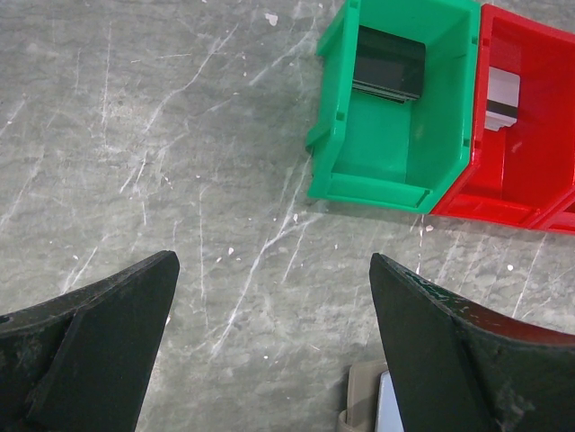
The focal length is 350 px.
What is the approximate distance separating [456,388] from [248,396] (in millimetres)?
273

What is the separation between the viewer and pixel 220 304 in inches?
12.27

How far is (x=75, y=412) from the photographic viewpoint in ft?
0.269

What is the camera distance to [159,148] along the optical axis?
0.999 feet

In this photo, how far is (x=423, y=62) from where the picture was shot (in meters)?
0.342

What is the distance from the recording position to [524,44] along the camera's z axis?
33.0 centimetres

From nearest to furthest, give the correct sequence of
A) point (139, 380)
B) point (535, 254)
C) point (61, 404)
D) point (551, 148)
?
point (61, 404), point (139, 380), point (551, 148), point (535, 254)

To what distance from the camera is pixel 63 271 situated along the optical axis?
28.3cm

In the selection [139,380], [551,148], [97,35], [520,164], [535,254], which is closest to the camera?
[139,380]

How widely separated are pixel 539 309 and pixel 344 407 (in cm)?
25.2

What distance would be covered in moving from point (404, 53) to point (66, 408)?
0.366 meters

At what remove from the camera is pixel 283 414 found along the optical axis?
0.321 m

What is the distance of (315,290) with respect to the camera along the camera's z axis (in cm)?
33.3

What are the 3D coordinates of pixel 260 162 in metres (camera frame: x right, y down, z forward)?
(-0.024, -0.051, 0.326)

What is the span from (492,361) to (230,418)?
29.8 cm

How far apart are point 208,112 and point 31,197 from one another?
160mm

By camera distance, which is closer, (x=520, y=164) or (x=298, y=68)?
(x=298, y=68)

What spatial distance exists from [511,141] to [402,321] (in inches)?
14.22

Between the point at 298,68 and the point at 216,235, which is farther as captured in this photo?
the point at 298,68

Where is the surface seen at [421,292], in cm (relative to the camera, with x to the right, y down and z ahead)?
(4.1, 2.2, 10.5)

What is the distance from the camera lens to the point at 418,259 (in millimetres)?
361

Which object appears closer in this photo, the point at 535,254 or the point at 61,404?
the point at 61,404

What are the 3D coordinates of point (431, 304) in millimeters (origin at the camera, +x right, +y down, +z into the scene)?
(40, 24, 97)
